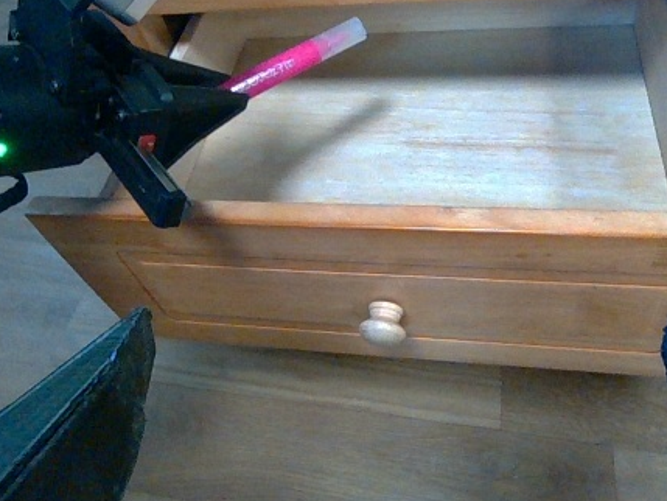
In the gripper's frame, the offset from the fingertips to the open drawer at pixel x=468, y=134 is 8 cm to the right, 12 cm down and 33 cm forward.
